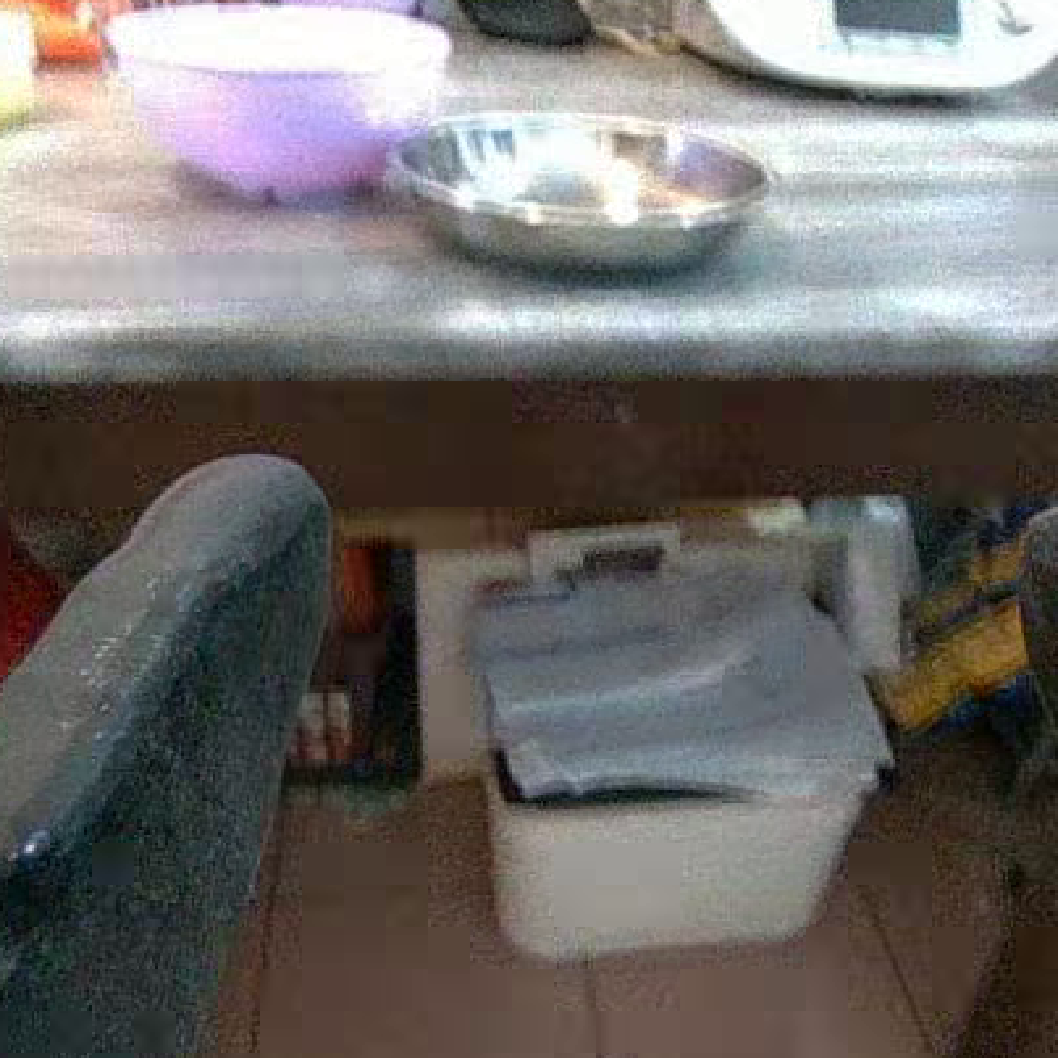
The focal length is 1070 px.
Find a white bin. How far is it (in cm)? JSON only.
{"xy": [610, 878], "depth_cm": 89.2}
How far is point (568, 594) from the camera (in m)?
0.953
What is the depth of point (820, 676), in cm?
90.7
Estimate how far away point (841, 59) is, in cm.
71.8
